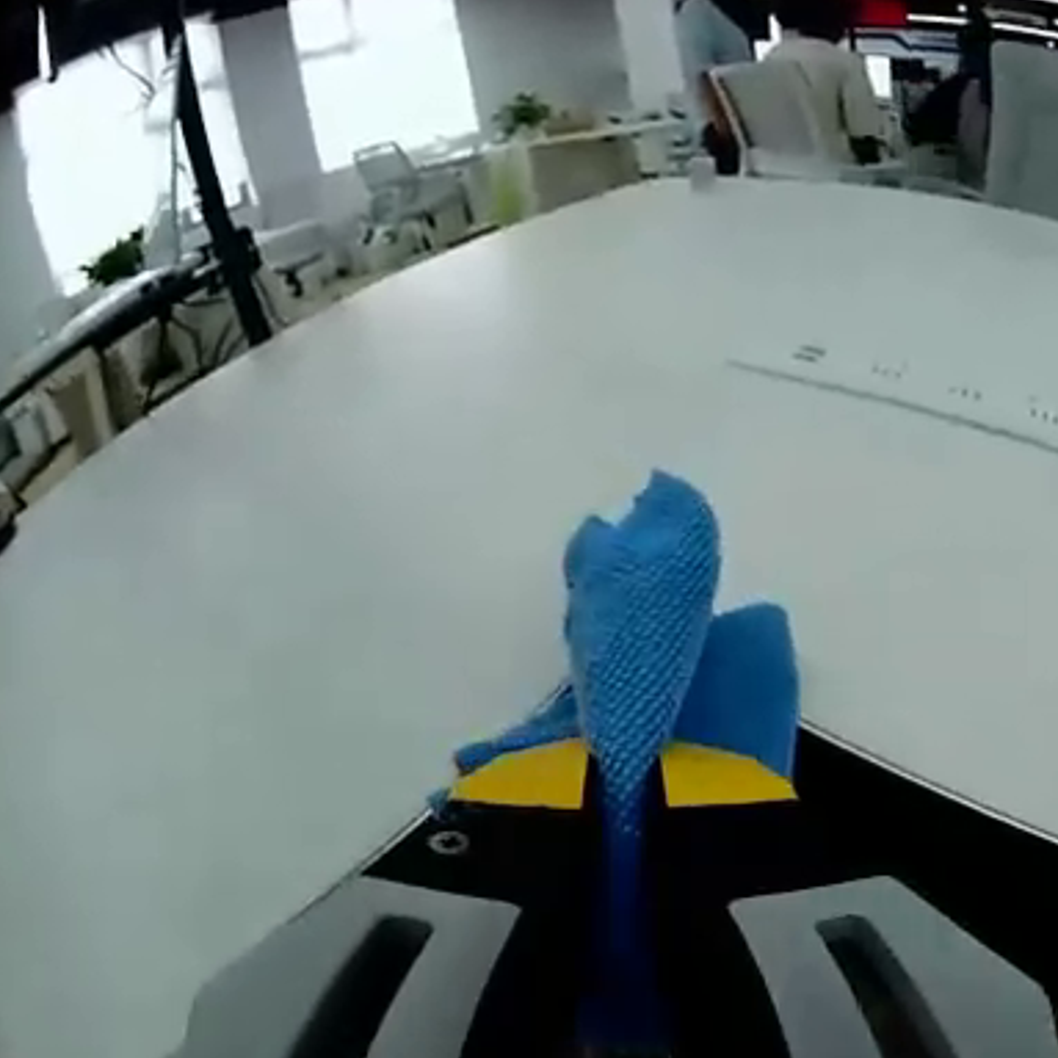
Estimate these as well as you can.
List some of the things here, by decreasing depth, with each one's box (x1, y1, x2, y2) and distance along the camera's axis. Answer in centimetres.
1. gray office chair: [354, 144, 470, 251], 344.2 cm
2. green potted plant: [494, 91, 552, 138], 335.1 cm
3. green potted plant: [80, 227, 144, 285], 176.8 cm
4. gray office chair: [710, 61, 854, 180], 135.8 cm

